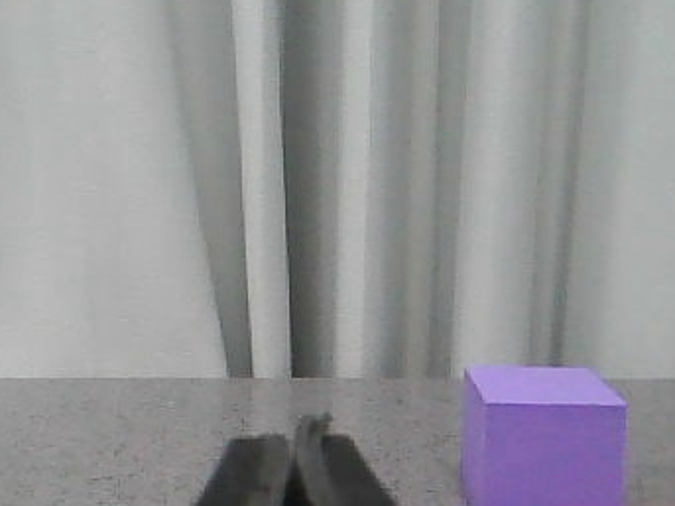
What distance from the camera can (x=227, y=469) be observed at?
10.7 centimetres

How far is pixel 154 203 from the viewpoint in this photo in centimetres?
64.6

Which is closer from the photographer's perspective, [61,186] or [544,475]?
[544,475]

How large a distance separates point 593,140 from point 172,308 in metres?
0.318

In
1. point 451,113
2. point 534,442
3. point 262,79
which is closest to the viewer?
point 534,442

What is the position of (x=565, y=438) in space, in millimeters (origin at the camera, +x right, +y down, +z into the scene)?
(99, 80, 423)

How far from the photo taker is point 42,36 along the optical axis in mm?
633

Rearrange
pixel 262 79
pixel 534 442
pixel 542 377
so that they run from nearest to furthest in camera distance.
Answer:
pixel 534 442
pixel 542 377
pixel 262 79

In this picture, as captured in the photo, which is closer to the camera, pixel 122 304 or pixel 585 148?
pixel 122 304

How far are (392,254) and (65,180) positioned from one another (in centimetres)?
23.4

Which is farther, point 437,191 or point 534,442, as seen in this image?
point 437,191

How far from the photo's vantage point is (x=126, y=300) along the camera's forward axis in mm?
653

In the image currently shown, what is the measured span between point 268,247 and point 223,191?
55mm

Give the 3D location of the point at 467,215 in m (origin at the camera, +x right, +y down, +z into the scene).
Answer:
(0.090, -0.026, 0.681)

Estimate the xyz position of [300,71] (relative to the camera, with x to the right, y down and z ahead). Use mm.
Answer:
(-26, -126, 674)

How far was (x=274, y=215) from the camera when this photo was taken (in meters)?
0.659

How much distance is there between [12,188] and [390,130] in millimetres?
261

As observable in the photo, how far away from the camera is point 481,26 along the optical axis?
2.169ft

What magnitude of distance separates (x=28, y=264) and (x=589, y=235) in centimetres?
39.4

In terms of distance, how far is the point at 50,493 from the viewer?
461mm

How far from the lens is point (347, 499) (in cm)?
9.9

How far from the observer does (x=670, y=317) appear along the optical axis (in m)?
0.684

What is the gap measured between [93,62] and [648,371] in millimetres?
437
